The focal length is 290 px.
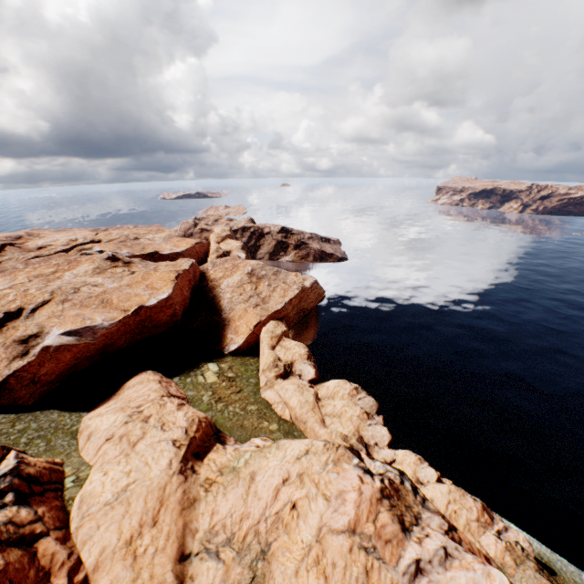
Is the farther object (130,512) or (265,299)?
(265,299)

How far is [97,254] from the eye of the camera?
61375 mm

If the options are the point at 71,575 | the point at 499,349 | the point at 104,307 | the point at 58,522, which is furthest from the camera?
the point at 499,349

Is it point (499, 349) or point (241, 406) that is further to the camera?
point (499, 349)

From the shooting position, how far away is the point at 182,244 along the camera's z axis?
7588cm

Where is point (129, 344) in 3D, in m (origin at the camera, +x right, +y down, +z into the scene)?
(-22.57, 7.27, 40.47)

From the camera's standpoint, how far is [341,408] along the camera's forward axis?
32656 millimetres

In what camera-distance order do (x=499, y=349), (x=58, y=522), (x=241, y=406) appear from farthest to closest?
1. (x=499, y=349)
2. (x=241, y=406)
3. (x=58, y=522)

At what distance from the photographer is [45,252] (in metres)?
65.2

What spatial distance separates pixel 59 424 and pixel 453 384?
45976 mm

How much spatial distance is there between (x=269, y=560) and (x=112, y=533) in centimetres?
960

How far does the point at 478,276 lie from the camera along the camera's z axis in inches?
3039

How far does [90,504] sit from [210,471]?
7.68 metres

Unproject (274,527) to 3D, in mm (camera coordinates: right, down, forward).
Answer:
(-1100, 14578, 18047)

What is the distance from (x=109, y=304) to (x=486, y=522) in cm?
4694

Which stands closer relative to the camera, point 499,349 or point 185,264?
point 499,349

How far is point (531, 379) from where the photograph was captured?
41.5 m

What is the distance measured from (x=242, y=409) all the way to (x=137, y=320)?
18.8m

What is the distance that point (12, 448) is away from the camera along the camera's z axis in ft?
70.1

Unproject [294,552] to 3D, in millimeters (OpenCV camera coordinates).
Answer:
(133, 15223, 17062)

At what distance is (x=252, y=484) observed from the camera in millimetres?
20578

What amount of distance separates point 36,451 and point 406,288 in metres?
68.3

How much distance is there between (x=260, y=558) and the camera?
1706cm
